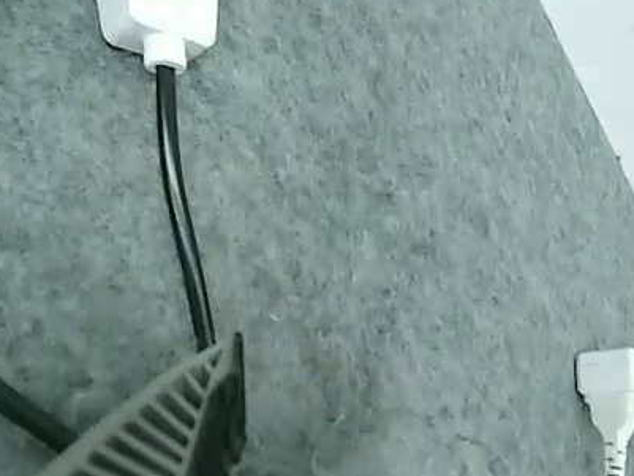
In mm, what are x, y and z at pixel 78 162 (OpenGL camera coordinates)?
(-60, 19, -178)

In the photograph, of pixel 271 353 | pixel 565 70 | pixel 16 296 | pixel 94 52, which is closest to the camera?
pixel 16 296

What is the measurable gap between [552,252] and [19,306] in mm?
273

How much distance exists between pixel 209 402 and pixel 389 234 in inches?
6.76

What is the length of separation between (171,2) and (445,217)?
0.151 meters

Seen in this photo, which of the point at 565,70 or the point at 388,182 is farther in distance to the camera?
the point at 565,70

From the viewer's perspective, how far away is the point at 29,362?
0.160 m

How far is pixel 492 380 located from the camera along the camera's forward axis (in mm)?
296

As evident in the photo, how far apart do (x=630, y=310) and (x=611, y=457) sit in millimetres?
118

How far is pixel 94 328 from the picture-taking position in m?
0.172

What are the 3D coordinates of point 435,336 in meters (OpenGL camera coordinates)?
(0.045, -0.038, -0.273)

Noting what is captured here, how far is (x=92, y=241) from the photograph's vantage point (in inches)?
6.95

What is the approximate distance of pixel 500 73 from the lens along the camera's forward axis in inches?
14.20

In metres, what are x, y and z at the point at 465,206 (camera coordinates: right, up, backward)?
(0.065, 0.014, -0.310)

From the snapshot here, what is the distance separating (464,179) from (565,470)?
13.9 cm

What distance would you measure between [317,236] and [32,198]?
9.6cm

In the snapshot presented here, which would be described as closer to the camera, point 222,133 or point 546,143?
point 222,133

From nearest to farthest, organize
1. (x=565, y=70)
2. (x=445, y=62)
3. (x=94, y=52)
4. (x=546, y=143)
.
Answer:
(x=94, y=52)
(x=445, y=62)
(x=546, y=143)
(x=565, y=70)

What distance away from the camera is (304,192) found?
9.30 inches

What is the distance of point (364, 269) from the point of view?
9.85 inches

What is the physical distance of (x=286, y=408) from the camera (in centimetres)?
21.0

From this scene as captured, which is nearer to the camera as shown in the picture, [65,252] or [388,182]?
[65,252]

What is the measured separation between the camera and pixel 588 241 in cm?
39.5
